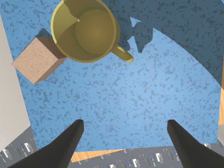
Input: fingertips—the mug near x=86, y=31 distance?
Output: 210 millimetres
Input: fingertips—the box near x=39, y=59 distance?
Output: 198 millimetres
